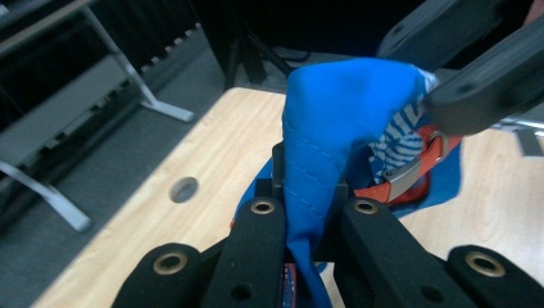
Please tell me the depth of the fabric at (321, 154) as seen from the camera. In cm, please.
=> 7.2 cm.
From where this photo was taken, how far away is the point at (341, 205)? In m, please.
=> 0.077 m.
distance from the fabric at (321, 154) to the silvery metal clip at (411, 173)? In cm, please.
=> 5.8 cm.
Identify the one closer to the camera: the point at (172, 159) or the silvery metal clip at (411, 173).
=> The silvery metal clip at (411, 173).
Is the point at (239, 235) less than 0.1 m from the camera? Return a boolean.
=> True
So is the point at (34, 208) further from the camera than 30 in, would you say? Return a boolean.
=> True
